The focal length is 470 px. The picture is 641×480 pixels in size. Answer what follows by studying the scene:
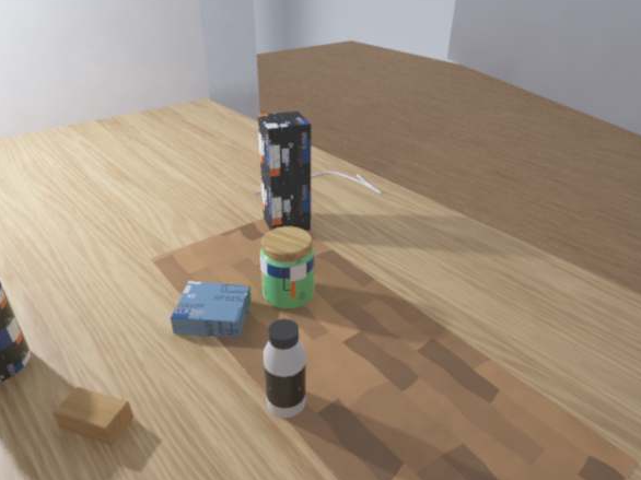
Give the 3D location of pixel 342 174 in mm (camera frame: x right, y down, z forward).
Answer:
(49, -143, 1026)

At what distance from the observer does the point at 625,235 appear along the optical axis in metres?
2.23

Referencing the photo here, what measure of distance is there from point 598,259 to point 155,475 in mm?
2112

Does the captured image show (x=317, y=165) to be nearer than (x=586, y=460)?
No

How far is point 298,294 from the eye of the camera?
64.2cm

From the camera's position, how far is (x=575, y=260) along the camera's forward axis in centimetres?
204.2

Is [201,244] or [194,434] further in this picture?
[201,244]

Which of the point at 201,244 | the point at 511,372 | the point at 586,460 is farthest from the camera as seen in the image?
the point at 201,244

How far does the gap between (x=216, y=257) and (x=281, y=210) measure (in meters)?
0.13

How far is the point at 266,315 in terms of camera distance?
647mm

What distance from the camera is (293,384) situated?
485 mm

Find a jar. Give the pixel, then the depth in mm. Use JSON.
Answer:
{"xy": [287, 267], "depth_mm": 613}

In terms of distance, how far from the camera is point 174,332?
613mm

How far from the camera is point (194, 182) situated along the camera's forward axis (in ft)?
3.26

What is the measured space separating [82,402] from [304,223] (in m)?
0.44

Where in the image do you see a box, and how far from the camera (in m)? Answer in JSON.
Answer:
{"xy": [286, 170], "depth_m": 0.757}

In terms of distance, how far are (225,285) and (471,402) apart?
34.6 centimetres

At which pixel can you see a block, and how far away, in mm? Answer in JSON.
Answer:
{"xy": [94, 416], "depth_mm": 478}

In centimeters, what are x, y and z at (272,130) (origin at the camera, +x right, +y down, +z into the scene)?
(-7.2, -16.5, 71.5)

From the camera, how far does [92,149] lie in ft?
3.72
